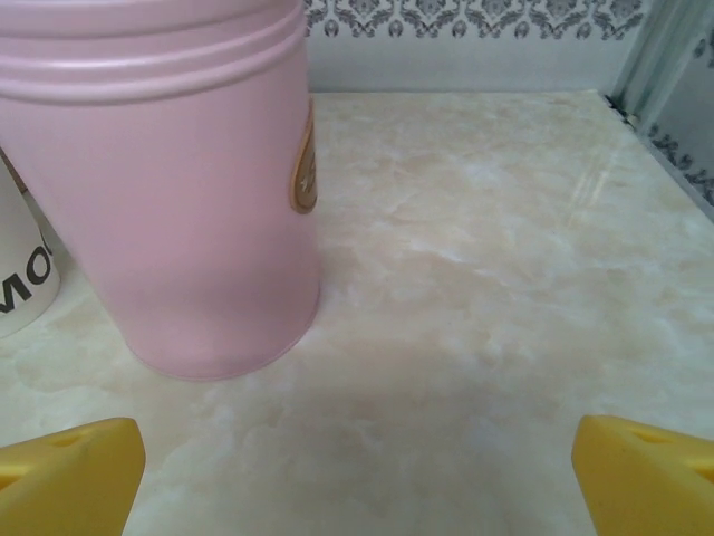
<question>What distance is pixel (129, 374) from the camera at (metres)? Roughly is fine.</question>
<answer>0.21 m or so.</answer>
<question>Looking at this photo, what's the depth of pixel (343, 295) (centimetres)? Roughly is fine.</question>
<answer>That's 24 cm.</answer>
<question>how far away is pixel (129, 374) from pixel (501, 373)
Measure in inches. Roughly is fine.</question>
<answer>Close to 7 in.</answer>
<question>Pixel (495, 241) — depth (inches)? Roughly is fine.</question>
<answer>11 in from the camera.</answer>
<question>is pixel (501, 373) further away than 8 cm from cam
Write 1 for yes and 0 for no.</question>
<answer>1</answer>
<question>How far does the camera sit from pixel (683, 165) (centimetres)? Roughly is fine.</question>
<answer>It's roughly 40 cm from the lens.</answer>
